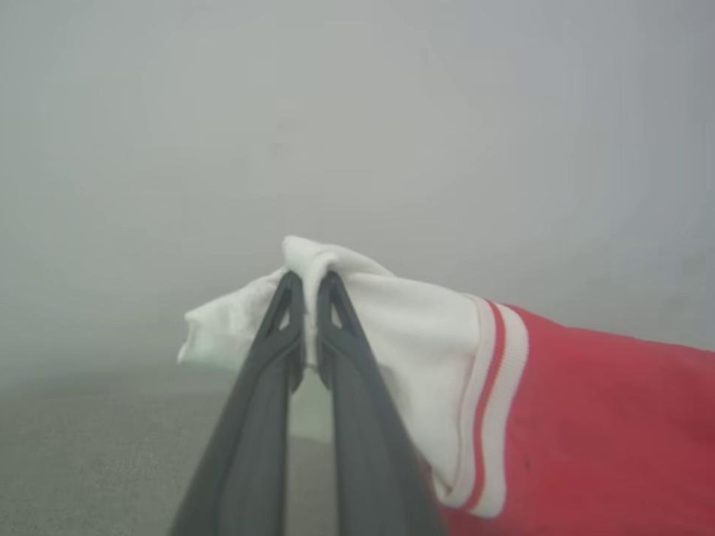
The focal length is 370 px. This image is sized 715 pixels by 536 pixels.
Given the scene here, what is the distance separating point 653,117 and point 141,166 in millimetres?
643

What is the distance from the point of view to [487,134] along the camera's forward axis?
0.45 m

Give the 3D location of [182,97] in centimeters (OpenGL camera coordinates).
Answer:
(-18.5, 18.1, -36.1)

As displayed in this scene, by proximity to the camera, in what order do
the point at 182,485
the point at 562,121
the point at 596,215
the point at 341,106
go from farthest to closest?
the point at 596,215 > the point at 562,121 > the point at 341,106 > the point at 182,485

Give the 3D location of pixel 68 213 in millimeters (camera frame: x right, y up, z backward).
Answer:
(-343, 65, -393)

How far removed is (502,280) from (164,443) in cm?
49.0

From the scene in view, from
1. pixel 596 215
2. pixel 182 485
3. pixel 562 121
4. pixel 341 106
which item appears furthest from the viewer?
pixel 596 215

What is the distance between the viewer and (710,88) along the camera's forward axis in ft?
1.58

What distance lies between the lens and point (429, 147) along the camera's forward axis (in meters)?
0.45

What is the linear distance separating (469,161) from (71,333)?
23.22 inches

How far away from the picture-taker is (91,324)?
472 mm

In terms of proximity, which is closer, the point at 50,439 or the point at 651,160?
the point at 50,439

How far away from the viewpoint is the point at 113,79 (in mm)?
338

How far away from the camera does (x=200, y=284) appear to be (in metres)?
0.47

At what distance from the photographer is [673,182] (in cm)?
54.3

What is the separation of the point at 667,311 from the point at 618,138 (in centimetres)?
37.4

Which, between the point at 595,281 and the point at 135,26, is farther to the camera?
the point at 595,281

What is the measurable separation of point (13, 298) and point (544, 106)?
2.377 ft

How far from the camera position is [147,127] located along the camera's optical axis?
368 millimetres

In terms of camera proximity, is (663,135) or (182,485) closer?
(182,485)

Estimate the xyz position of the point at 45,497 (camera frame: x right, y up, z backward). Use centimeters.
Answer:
(-26.6, -19.8, -27.9)

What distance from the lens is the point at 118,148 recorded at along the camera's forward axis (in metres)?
0.37

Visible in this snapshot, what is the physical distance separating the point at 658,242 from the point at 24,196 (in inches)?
34.65
